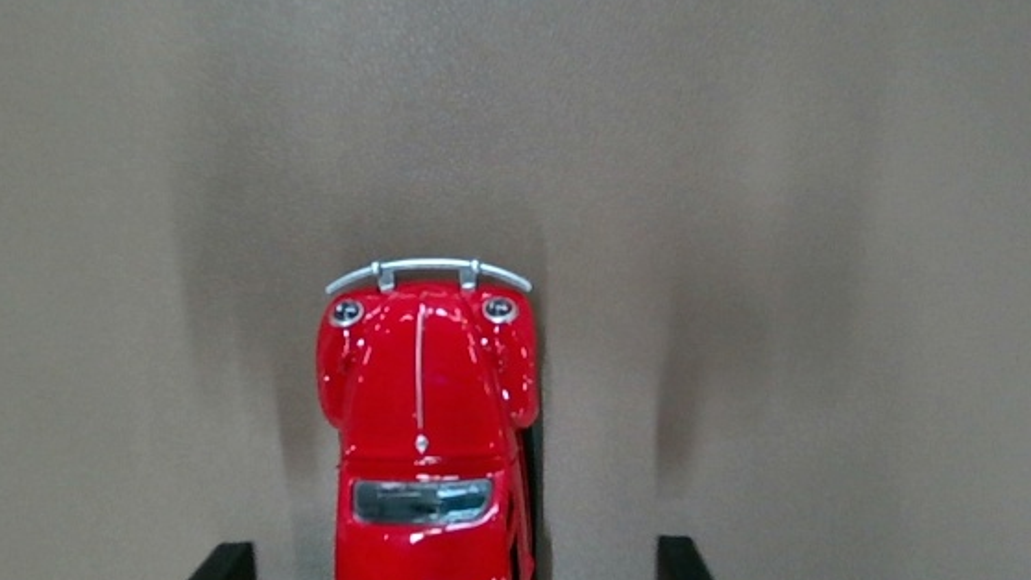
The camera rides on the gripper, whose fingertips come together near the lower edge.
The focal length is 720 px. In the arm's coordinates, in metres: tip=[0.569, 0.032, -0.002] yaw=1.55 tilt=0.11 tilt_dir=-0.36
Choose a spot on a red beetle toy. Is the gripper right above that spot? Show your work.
Red beetle toy: at (435, 490)
Spot straight below the gripper: (459, 557)
Offset right in the image ≈ -0.002 m
Offset up in the image ≈ 0.029 m
Image right, in the arm's axes = (cos(yaw), sin(yaw)) = (cos(1.55), sin(1.55)) = (0.021, 1.000)
Image up, in the arm's axes = (-sin(yaw), cos(yaw)) = (-1.000, 0.021)
Move = offset right × image right + offset up × image up = -0.002 × (0.021, 1.000) + 0.029 × (-1.000, 0.021) = (-0.029, -0.001) m
New position = tip + move = (0.569, 0.032) + (-0.029, -0.001) = (0.540, 0.031) m
Distance to move = √((-0.029)² + (-0.001)²) = 0.029 m
Lined up (within 0.02 m)? 0.029 ≥ 0.02, so no
